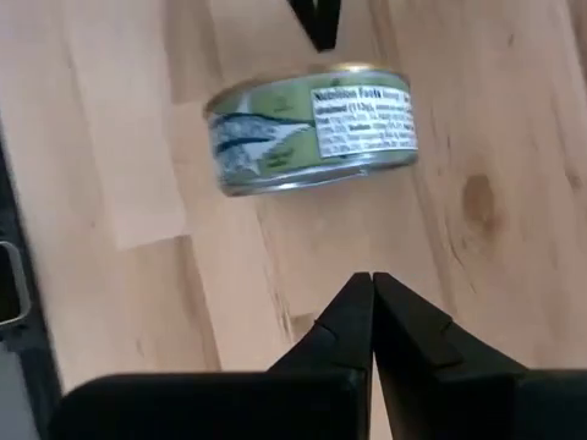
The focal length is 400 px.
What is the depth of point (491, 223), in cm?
20.7
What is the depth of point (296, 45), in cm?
21.1
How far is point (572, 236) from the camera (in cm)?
20.5
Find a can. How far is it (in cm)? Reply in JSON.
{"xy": [308, 127], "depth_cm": 13.2}
